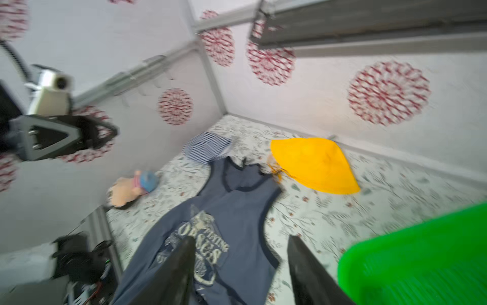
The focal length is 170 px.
Estimate depth: the plush toy near <127, 188>.
=> 639 mm
Estimate depth: the green basket near <423, 265>.
=> 312 mm
Estimate depth: the yellow hat near <312, 158>.
=> 549 mm
Estimate depth: the cloth near <205, 148>.
=> 741 mm
Between the cloth near <205, 148> and the plush toy near <127, 188>, how far is it?
=> 323 mm
The plush toy near <127, 188>: how wide?
=> 94 mm
